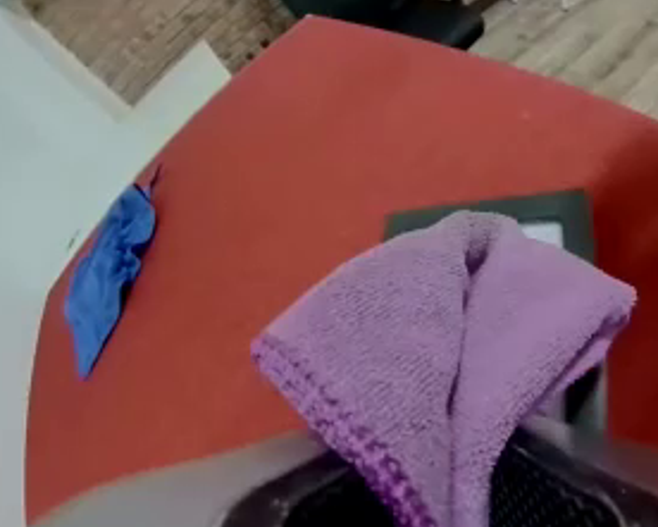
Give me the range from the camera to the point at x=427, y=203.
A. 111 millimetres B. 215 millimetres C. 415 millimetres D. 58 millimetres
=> B
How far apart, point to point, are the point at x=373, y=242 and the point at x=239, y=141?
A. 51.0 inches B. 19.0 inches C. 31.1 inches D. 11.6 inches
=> D
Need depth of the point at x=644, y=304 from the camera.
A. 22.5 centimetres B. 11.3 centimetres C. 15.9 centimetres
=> B
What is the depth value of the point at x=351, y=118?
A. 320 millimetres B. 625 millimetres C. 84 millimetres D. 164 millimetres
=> A
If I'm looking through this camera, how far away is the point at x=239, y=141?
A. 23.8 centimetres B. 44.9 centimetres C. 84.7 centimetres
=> B
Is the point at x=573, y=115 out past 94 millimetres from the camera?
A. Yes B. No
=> A
